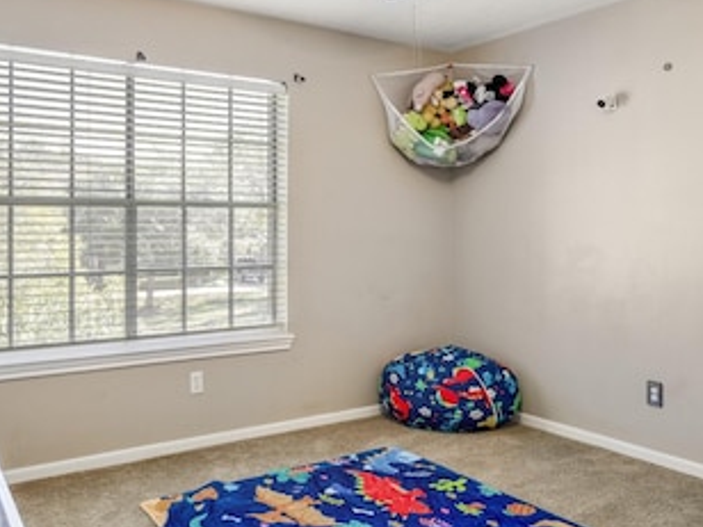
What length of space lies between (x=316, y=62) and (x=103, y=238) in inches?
64.6

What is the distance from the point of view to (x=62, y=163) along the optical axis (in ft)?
10.9

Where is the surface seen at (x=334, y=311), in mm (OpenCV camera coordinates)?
(-115, 297, 4251)

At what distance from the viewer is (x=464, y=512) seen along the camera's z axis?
295 centimetres

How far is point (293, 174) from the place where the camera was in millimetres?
4046

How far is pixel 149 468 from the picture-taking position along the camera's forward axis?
11.1 ft

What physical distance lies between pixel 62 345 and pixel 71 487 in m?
0.69

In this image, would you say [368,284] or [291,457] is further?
[368,284]

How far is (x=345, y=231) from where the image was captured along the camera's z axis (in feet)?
14.0

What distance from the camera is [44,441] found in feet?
10.7

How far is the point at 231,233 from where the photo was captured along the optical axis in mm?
3912

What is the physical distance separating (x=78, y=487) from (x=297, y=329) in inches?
58.7

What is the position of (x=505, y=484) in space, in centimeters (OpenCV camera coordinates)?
(72, 105, 330)

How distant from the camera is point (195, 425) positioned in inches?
147

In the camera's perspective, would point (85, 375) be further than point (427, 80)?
No

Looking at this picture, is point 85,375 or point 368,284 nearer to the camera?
point 85,375

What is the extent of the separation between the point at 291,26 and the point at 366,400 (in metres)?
2.36

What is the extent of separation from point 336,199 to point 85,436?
77.1 inches

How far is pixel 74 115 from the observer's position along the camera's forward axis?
335cm

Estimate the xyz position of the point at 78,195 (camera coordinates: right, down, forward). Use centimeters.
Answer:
(-138, -34, 338)

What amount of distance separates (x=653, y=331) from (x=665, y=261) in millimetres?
372
